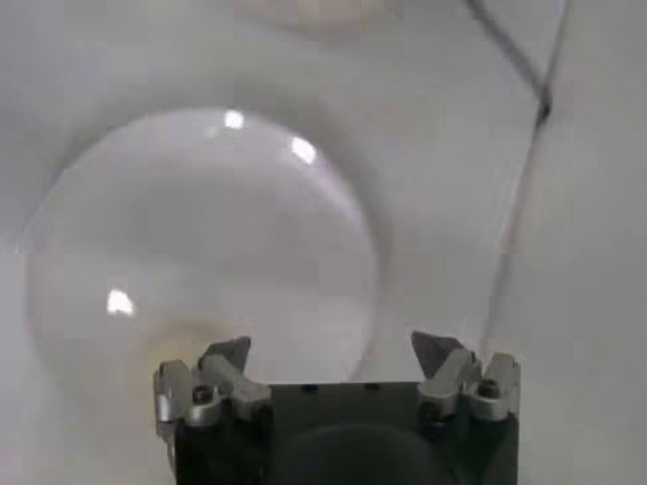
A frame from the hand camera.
[request] How far would I have to move to get from the surface at (15, 37) to the plate at (199, 225) in a straight line? A rough figure will do.
[reply] My estimate is 23 centimeters.
[request] Which is the more distant of the surface at (215, 105) and the surface at (589, 447)?
[reply] That's the surface at (589, 447).
[request] How far does the plate at (199, 225) lie from the point of view of this shot? A rough figure will do.
[reply] Its depth is about 42 centimeters.
[request] does the surface at (549, 432) sit further than 80 centimeters away from the lens
[reply] No.
[request] Tell me the distance from the viewpoint to the surface at (15, 37). A rough figure will do.
[reply] 39 centimeters.
[request] Range to the surface at (459, 180)? A rough figure will do.
[reply] I'd say 48 centimeters.
[request] What depth would a depth sensor at the camera report for the surface at (291, 249)? A rough figure will do.
[reply] 44 centimeters.
